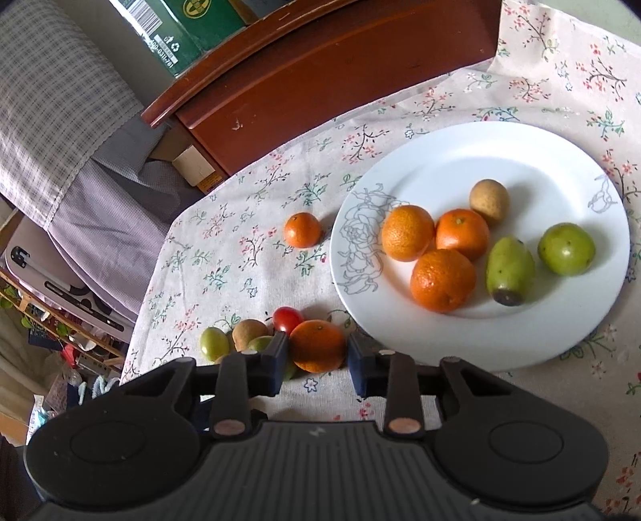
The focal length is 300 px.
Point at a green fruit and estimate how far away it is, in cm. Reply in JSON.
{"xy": [510, 270], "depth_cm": 11.8}
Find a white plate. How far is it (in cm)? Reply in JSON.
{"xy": [553, 181], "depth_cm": 14.9}
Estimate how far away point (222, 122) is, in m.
0.33
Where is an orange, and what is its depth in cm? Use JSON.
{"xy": [444, 275], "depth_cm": 13.3}
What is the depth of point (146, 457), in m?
0.04
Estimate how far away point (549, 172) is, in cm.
15.3
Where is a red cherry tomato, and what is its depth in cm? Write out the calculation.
Location: (285, 319)
Edges: (274, 329), (296, 309)
Apparent span = √((296 − 274)² + (329 − 309)²) = 30 px
Real span ≈ 1.9 cm
Distance from the camera = focal length × real span ÷ apparent span = 300 × 1.9 ÷ 30 = 19.0 cm
